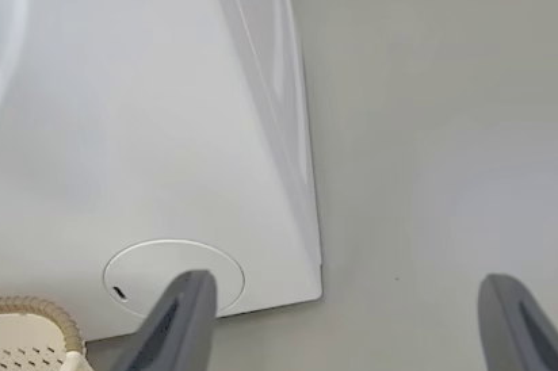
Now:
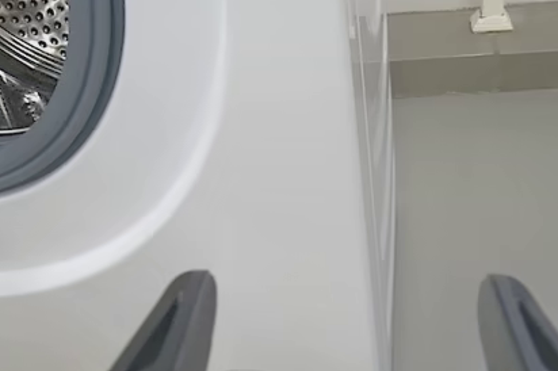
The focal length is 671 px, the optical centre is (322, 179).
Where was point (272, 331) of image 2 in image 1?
[168, 191]
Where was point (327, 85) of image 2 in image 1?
out of view
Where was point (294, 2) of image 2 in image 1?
out of view
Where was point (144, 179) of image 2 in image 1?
out of view
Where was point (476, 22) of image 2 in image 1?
out of view
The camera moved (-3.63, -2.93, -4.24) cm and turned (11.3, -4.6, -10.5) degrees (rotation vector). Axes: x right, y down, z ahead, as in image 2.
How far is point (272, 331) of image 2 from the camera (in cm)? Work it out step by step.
Same point in image 1: (168, 191)
Lens distortion: small
With the camera's turn undone = (168, 191) rotated by (-11.3, 4.6, 10.5) degrees = (210, 300)
Disparity in x = 210 − 272 = -62 px
Pixels from centre = 210 − 322 = -112 px
Depth = (focal length × move right − pixels from centre × move ahead) / disparity = (671 × (-3.63) − (-112) × (-4.24)) / (-62) = (-2435.73 − 474.88) / (-62) = -2910.61 / (-62) = 46.9 cm
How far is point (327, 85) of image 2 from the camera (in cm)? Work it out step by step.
Same point in image 1: out of view, so can't triangulate
Depth by eye ≈ 35.7 cm
